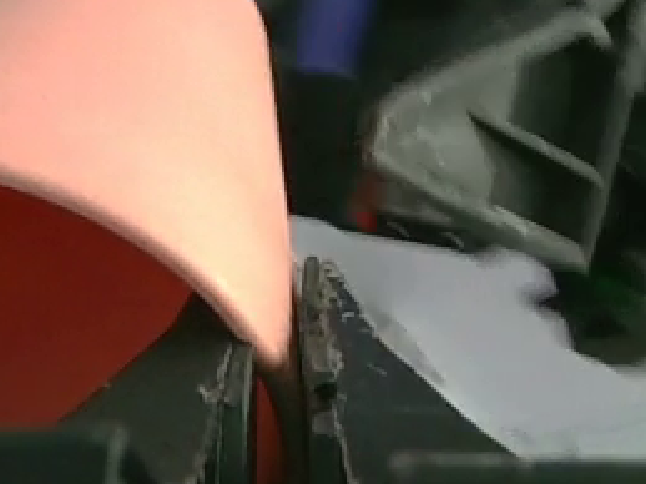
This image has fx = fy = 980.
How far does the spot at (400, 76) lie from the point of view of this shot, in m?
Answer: Approximately 0.312m
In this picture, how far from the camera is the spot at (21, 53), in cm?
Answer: Approximately 11.6cm
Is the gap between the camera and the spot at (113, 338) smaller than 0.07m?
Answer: Nope
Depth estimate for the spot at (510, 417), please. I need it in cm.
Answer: Approximately 96.3cm
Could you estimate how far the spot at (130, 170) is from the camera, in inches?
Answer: Approximately 4.0in
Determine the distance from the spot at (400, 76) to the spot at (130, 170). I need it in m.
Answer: Approximately 0.222m
